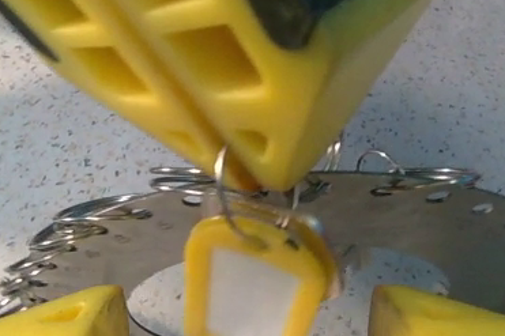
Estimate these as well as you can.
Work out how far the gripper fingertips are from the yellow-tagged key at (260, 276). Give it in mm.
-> 7mm.
